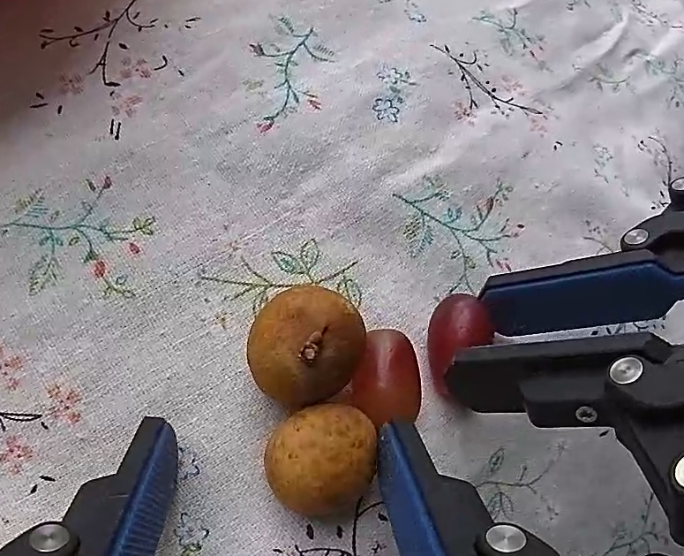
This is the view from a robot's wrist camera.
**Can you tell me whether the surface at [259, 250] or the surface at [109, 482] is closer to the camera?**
the surface at [109, 482]

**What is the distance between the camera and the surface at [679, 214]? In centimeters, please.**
12.5 centimeters

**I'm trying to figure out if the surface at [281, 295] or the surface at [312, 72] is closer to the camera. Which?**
the surface at [281, 295]

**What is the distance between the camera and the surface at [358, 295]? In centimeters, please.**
15.0 centimeters

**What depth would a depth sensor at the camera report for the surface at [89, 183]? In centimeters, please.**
13.7 centimeters

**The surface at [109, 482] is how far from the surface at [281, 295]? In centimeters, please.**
5.7 centimeters

